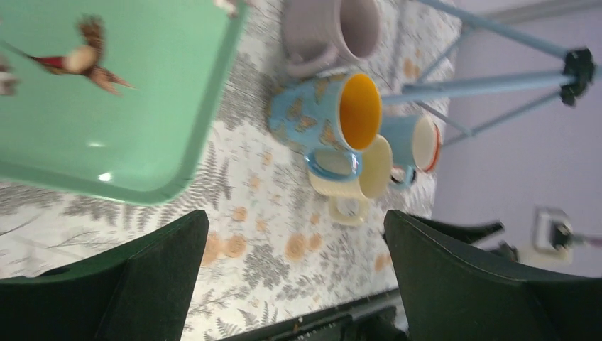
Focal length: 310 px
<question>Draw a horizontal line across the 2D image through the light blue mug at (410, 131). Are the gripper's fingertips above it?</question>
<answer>No.</answer>
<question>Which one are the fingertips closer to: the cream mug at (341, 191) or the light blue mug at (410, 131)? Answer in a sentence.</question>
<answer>The closer one is the cream mug.</answer>
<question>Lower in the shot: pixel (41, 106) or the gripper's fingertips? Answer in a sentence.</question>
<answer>In the shot, the gripper's fingertips appear lower than pixel (41, 106).</answer>
